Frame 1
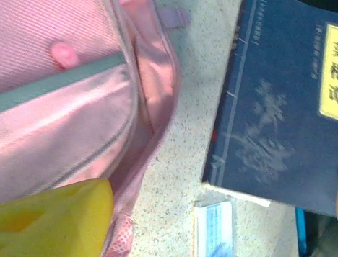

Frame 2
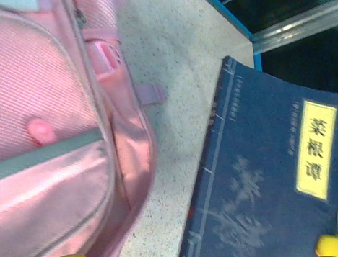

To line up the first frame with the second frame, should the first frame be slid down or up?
down
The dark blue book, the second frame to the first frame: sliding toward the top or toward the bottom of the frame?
toward the top
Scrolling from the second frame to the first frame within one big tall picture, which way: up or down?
down
